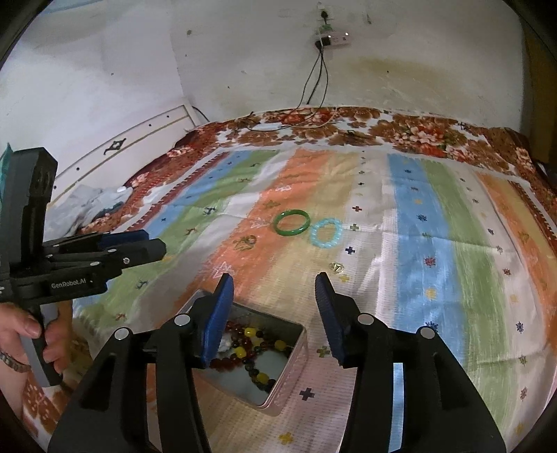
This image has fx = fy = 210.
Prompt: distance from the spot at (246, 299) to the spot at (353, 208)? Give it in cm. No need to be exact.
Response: 28 cm

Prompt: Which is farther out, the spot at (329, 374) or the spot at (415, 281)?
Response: The spot at (415, 281)

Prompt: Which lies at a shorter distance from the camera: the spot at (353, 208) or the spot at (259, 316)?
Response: The spot at (259, 316)

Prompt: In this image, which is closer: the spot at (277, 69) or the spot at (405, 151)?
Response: The spot at (405, 151)

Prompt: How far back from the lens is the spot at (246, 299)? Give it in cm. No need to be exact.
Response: 30 cm

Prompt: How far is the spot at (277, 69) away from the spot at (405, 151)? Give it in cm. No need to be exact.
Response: 76 cm

